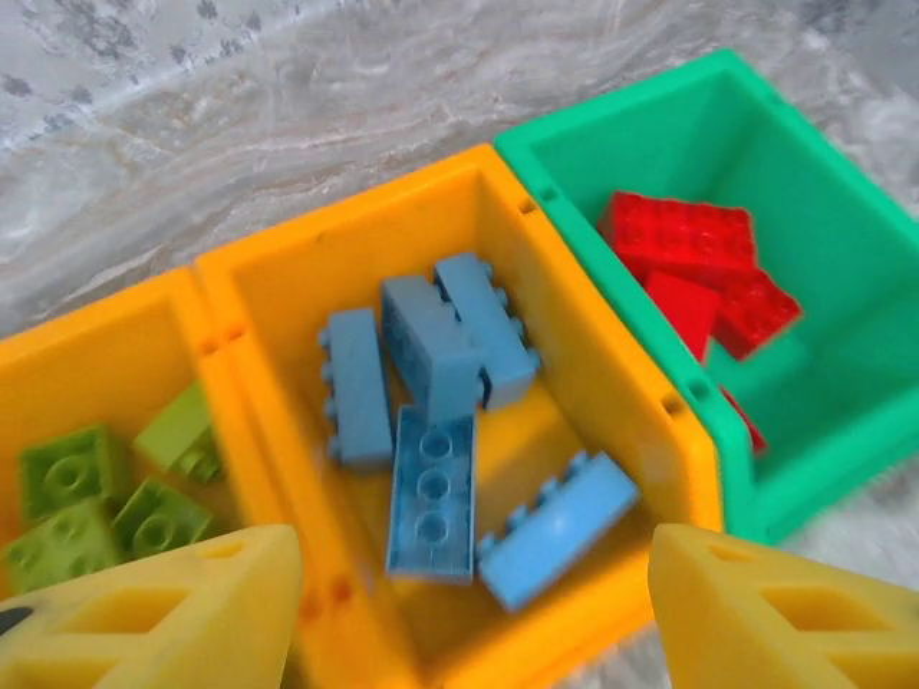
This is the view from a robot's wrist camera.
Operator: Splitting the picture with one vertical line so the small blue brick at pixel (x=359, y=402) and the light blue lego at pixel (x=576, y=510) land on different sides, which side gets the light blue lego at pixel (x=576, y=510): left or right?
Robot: Right
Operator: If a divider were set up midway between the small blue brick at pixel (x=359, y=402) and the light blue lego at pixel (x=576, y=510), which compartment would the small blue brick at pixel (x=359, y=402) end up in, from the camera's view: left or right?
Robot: Left
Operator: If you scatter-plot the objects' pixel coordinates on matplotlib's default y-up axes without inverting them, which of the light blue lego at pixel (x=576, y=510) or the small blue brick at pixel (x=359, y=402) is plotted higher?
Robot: The light blue lego
